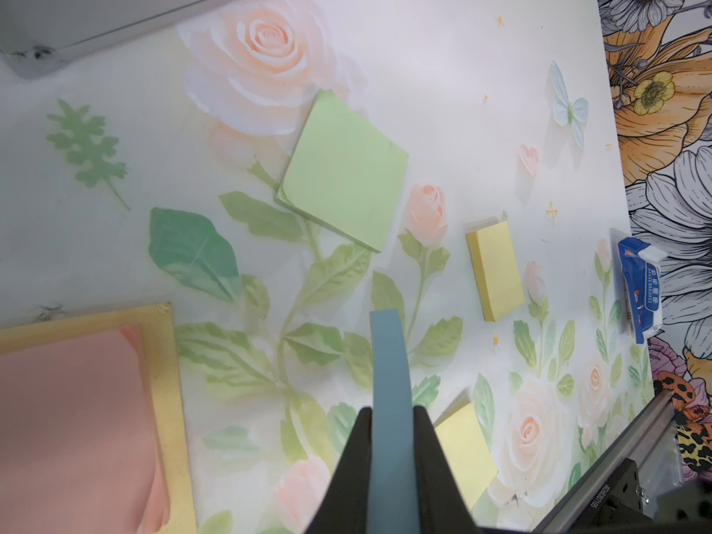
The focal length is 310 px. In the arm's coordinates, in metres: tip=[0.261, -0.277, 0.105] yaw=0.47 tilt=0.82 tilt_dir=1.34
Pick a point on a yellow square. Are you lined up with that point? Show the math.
Yellow square: at (491, 249)
Going straight down, the gripper lands at: (296, 362)
Error right in the picture: about 0.174 m
Error up in the picture: about 0.073 m
Picture right, in the arm's axes = (cos(yaw), sin(yaw)) = (cos(0.47), sin(0.47)) = (0.892, 0.453)
Picture up, in the arm's axes = (-sin(yaw), cos(yaw)) = (-0.453, 0.892)
Move = error right * picture right + error up * picture up = 0.174 * (0.892, 0.453) + 0.073 * (-0.453, 0.892) = (0.122, 0.144) m
Goal = tip + move = (0.261, -0.277) + (0.122, 0.144) = (0.383, -0.133) m
Distance to move = sqrt(0.122^2 + 0.144^2) = 0.189 m
Lined up (within 0.02 m)? 0.189 >= 0.02, so no
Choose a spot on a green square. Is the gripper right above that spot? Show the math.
Green square: at (345, 171)
Going straight down, the gripper lands at: (296, 362)
Error right in the picture: about 0.029 m
Error up in the picture: about 0.114 m
Picture right, in the arm's axes = (cos(yaw), sin(yaw)) = (cos(0.47), sin(0.47)) = (0.892, 0.453)
Picture up, in the arm's axes = (-sin(yaw), cos(yaw)) = (-0.453, 0.892)
Move = error right * picture right + error up * picture up = 0.029 * (0.892, 0.453) + 0.114 * (-0.453, 0.892) = (-0.026, 0.115) m
Goal = tip + move = (0.261, -0.277) + (-0.026, 0.115) = (0.235, -0.162) m
Distance to move = sqrt((-0.026)^2 + 0.115^2) = 0.118 m
Lined up (within 0.02 m)? 0.118 >= 0.02, so no
